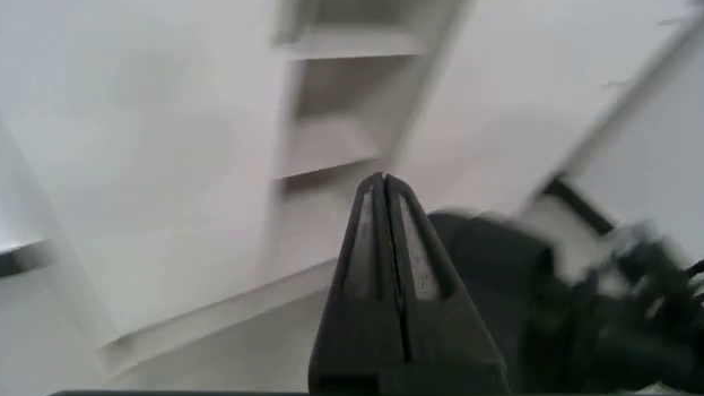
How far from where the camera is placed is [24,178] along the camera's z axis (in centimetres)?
22.2

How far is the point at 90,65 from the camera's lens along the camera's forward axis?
0.211m

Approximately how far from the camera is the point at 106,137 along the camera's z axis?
24.2 cm

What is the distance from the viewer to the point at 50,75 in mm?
201

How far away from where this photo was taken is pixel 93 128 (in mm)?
233

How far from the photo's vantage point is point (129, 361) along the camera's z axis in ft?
1.252

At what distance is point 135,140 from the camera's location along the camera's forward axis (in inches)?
10.10

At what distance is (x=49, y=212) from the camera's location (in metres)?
0.239

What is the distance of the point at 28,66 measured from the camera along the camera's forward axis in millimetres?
193
